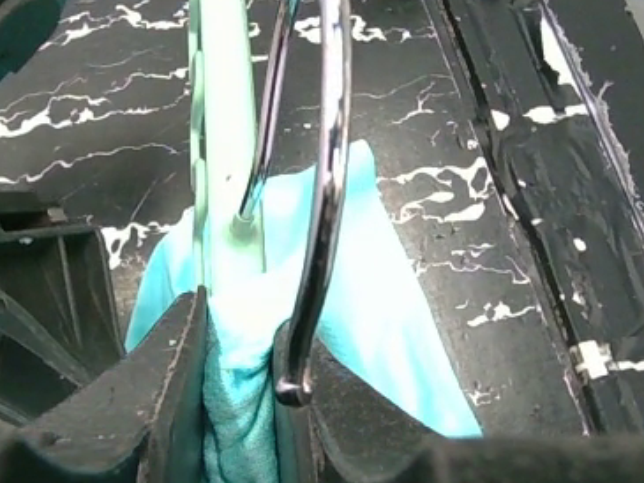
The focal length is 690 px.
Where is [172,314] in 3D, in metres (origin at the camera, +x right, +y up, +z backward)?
(-0.029, -0.014, -0.133)

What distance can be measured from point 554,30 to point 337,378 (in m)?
0.447

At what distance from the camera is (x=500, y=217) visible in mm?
442

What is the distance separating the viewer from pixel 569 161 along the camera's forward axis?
0.460 metres

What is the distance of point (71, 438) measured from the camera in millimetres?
75

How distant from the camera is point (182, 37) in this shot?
0.466 metres

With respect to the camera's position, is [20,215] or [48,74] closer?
[20,215]

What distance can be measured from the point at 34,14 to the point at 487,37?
31.6 centimetres

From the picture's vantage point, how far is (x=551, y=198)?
45.2 cm

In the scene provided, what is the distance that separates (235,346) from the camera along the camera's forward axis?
4.99 inches

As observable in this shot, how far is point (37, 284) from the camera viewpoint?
10.64 inches

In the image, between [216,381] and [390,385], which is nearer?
[216,381]

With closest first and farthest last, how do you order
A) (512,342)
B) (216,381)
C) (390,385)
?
(216,381) → (390,385) → (512,342)

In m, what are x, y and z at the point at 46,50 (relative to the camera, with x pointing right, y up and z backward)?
(-0.189, 0.131, -0.455)

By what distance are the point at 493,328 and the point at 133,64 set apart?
11.30 inches

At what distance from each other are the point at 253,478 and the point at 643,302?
375 millimetres

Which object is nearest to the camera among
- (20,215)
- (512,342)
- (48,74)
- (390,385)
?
(20,215)

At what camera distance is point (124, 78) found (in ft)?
1.485

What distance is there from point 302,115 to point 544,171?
0.158 m

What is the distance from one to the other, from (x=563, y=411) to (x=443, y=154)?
0.556ft

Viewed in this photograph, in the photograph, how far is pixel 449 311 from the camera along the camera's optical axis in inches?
16.60

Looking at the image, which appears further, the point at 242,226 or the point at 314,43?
the point at 314,43

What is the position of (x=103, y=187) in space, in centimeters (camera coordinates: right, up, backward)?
(-13.9, 3.4, -42.8)
